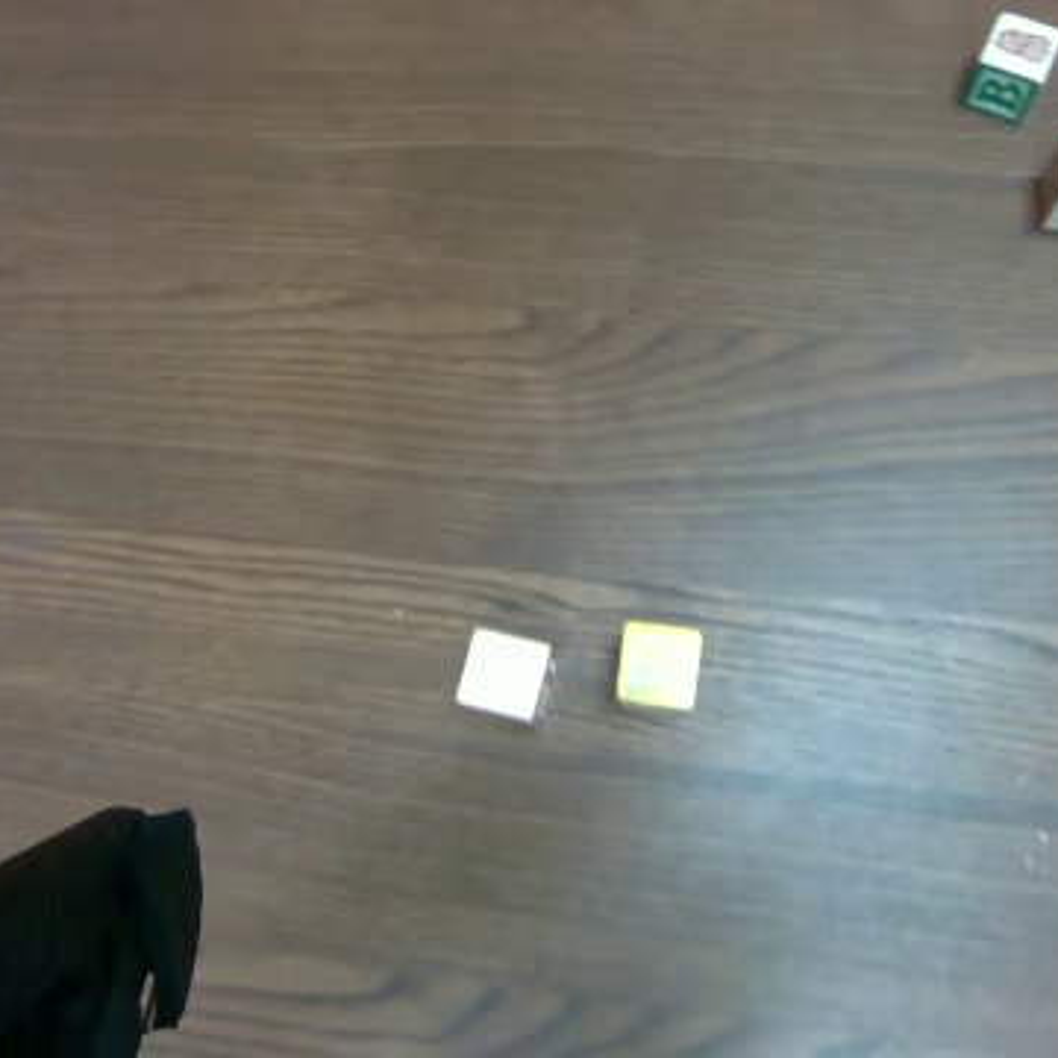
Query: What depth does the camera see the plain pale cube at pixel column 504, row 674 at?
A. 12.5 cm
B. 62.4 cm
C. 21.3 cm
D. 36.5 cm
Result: D
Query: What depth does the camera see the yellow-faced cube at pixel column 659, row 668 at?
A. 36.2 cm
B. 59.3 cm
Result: A
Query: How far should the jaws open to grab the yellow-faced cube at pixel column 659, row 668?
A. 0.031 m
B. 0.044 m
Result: A
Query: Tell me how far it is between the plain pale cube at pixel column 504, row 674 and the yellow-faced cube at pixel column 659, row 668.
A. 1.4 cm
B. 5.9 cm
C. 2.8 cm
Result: B
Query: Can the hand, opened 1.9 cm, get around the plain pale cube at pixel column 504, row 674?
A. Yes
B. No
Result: B
